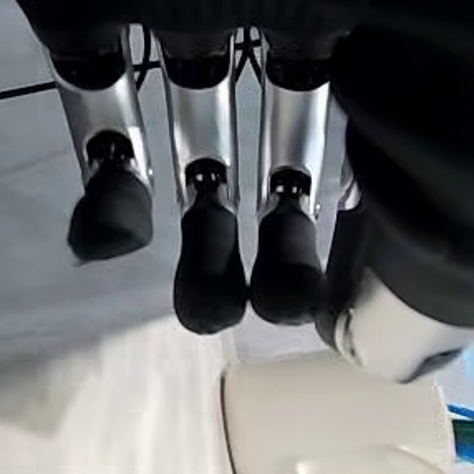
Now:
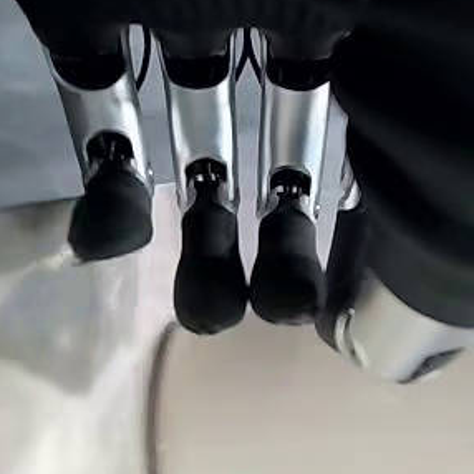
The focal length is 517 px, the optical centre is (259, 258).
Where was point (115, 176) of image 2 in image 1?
on the gripper
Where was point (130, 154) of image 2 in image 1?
on the gripper
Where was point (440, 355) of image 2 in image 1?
on the gripper
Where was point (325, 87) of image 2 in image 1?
on the gripper
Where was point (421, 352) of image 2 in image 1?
on the gripper
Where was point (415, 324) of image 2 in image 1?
on the gripper
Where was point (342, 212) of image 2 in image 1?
on the gripper
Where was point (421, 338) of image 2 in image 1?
on the gripper
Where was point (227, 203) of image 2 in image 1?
on the gripper
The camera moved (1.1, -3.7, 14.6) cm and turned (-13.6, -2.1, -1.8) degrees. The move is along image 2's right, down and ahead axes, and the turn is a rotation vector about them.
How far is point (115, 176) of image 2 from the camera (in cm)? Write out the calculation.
Same point in image 1: it moves with the camera, so can't triangulate
Estimated depth ≈ 12.0 cm
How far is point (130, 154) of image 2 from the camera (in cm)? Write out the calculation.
Same point in image 1: it moves with the camera, so can't triangulate
Estimated depth ≈ 12.7 cm
